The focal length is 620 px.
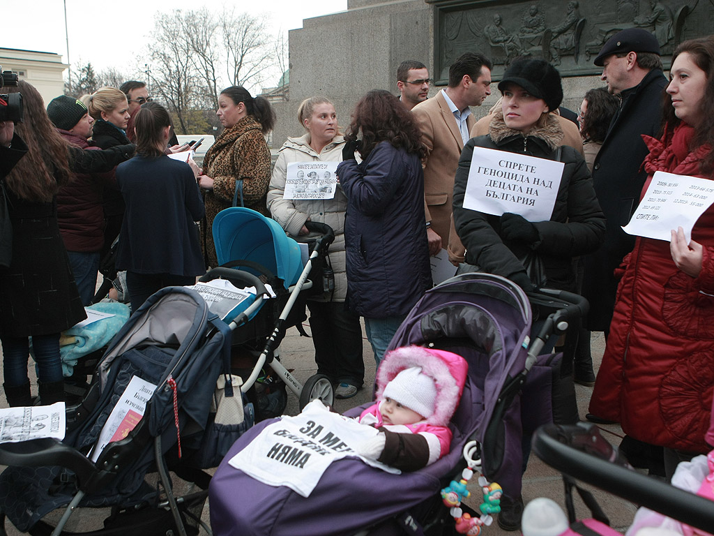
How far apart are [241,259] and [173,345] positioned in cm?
87

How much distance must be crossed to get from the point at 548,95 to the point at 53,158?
2.70m

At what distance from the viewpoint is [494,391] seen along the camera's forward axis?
223cm

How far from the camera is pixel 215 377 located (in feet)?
8.93

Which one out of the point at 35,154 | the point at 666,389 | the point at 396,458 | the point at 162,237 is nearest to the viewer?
the point at 396,458

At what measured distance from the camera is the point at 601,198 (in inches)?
143

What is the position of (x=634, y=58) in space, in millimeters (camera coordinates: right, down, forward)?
(1636, -1237, 3639)

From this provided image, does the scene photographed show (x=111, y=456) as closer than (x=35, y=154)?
Yes

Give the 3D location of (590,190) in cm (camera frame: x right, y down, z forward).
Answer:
(111, -37, 292)

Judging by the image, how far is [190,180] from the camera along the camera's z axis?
414 cm

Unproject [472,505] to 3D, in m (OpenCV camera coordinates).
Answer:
(0.56, 1.16, 3.00)

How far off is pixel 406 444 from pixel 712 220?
146 cm

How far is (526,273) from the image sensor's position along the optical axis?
269 centimetres

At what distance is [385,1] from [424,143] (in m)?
5.46

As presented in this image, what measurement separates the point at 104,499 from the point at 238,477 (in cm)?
73

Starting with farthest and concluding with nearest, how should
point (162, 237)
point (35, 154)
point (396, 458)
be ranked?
point (162, 237), point (35, 154), point (396, 458)

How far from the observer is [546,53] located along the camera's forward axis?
7.55 meters

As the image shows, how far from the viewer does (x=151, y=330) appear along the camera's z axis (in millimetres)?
2979

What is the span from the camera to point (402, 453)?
2.11m

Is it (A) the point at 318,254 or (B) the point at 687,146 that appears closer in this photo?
(B) the point at 687,146

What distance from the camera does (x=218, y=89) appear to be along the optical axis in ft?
126

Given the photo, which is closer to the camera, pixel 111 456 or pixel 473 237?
pixel 111 456

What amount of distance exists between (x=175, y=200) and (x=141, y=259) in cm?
46
